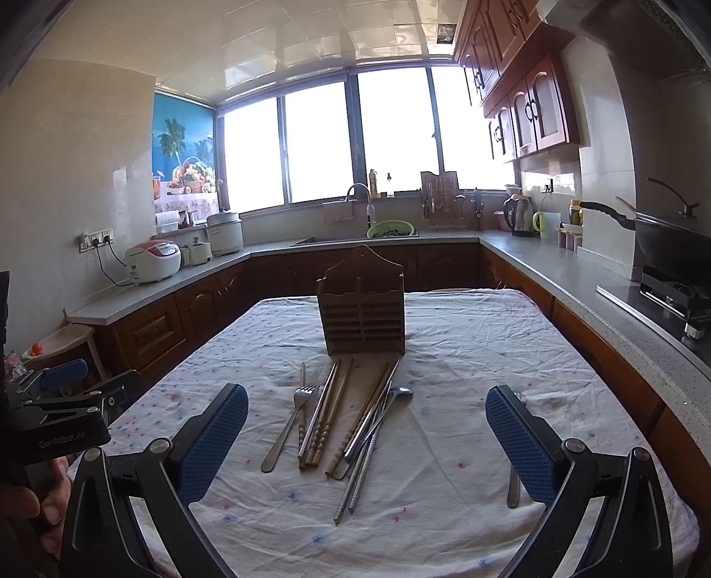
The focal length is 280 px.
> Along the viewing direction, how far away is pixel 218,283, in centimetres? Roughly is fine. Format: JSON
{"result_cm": 147}
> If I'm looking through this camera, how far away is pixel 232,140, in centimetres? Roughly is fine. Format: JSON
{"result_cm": 233}
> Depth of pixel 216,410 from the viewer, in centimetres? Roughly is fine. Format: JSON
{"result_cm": 8}
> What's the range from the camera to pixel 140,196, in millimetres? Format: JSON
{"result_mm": 1385}
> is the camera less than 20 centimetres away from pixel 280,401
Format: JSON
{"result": false}
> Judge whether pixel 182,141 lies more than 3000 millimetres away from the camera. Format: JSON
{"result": false}
